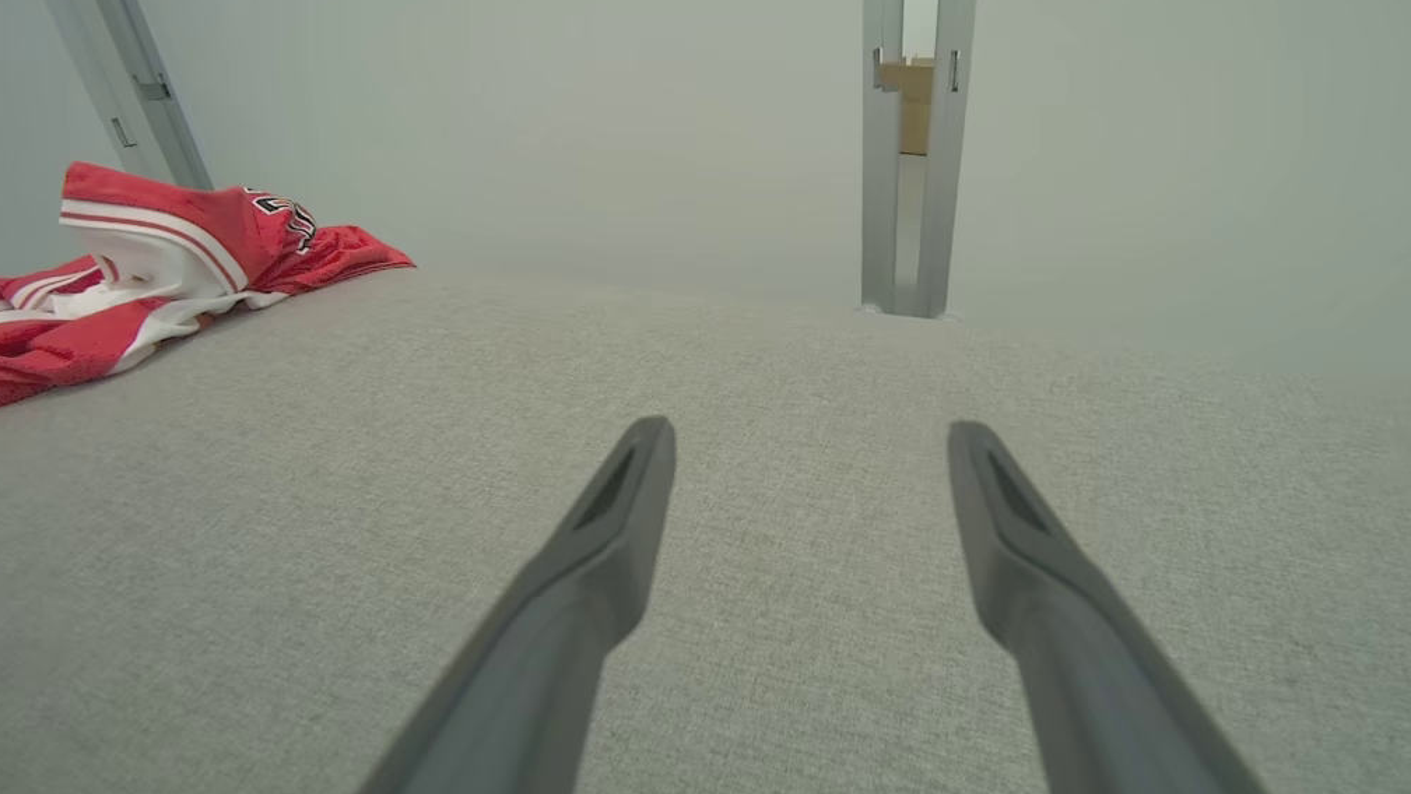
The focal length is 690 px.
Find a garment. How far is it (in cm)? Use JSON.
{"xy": [129, 287], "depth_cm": 45.4}
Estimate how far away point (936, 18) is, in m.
0.625
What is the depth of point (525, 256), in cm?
89.0
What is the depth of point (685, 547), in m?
0.266
